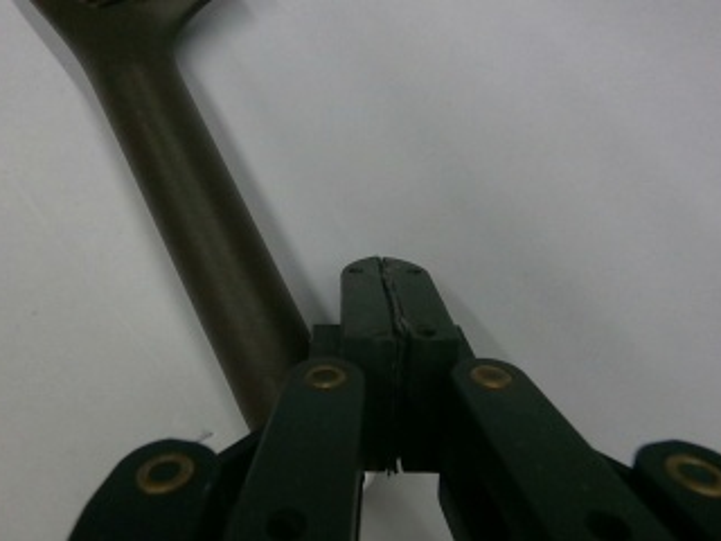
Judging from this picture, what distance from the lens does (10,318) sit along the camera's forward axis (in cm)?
10.6

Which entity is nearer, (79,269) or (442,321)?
(442,321)

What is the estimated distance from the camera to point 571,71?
0.126m

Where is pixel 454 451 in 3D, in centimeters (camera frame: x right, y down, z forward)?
(1.3, 2.6, 7.0)

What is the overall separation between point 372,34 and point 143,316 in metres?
0.089

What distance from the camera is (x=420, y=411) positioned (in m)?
0.076

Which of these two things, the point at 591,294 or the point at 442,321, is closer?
the point at 442,321

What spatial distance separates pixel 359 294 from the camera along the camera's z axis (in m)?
0.086

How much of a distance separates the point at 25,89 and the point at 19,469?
8.9 centimetres

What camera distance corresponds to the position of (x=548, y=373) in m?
0.114

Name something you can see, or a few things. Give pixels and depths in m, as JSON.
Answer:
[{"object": "comb handle", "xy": [188, 192], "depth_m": 0.102}]

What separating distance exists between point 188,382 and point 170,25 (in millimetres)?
83

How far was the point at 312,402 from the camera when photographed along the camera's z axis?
63mm

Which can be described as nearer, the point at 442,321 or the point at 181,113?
the point at 442,321

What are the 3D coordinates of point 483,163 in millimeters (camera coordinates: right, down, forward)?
(30, -26, 121)

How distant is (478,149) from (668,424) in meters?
0.077

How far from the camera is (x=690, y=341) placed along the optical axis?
118 millimetres

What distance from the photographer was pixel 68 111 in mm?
115
